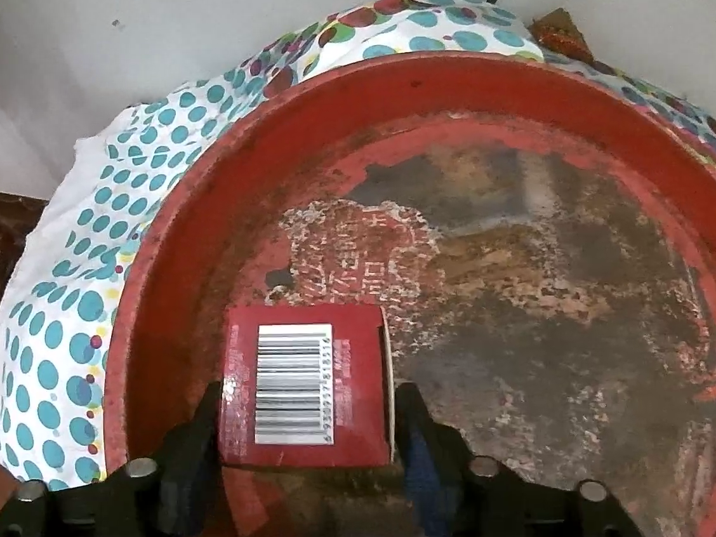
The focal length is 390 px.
> Would a 3 centimeters slot accommodate the red box at pixel (307,392) widthwise? True or false?
false
> What is the maximum extent of the barcode at pixel (293,355)?
3.0 centimeters
> How far off is the barcode at pixel (293,355) from the red box at pixel (307,392)?
1.0 centimeters
> Width of the barcode at pixel (293,355) please.
1.8 centimeters
